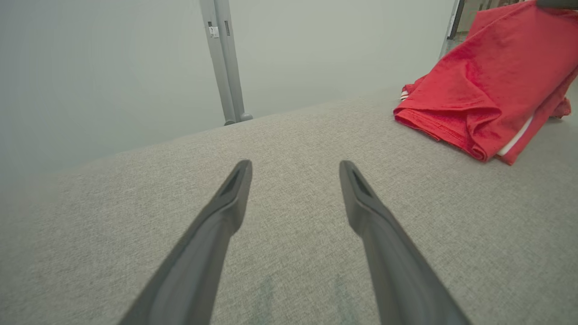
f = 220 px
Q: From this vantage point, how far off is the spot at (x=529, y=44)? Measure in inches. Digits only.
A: 10.1
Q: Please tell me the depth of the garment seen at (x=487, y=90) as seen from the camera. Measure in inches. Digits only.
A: 11.1
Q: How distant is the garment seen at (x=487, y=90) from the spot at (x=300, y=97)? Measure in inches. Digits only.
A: 22.6
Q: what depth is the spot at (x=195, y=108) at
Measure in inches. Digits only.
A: 24.7
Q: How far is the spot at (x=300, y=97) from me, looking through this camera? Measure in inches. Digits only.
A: 31.4
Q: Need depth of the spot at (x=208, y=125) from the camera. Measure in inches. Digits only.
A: 26.3
